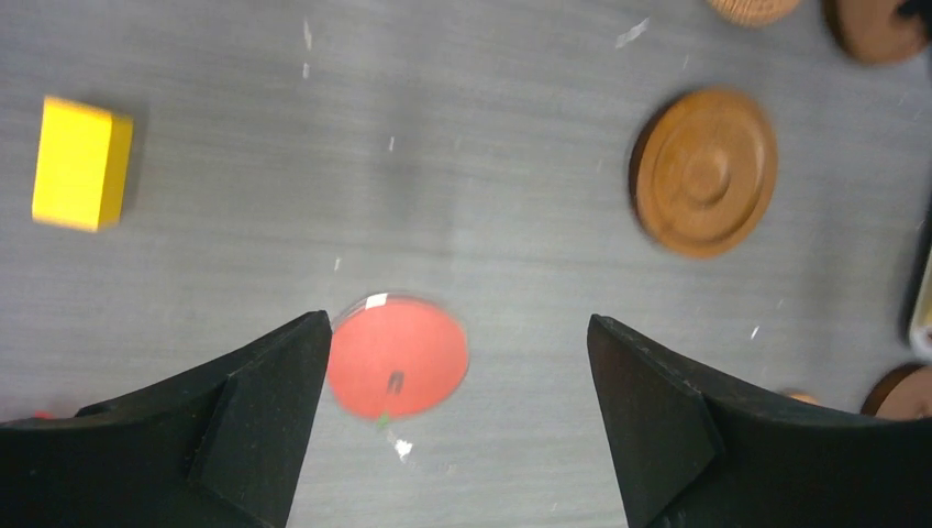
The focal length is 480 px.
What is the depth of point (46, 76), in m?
0.213
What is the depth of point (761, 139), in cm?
31.5
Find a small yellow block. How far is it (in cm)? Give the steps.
Location: (86, 138)
Edge pixels: (72, 227), (90, 107)
Apparent size = sqrt((90 - 72)^2 + (227 - 107)^2) = 121 px
Actual size ≈ 5.3 cm
Depth = focal length * actual size / apparent size = 480 * 5.3 / 121 = 21.0 cm
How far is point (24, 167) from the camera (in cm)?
21.8
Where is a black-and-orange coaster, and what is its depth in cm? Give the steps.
Location: (399, 352)
Edge pixels: (389, 419), (409, 296)
Apparent size = sqrt((409 - 389)^2 + (419 - 296)^2) = 125 px
Actual size ≈ 7.9 cm
Depth = focal length * actual size / apparent size = 480 * 7.9 / 125 = 30.3 cm
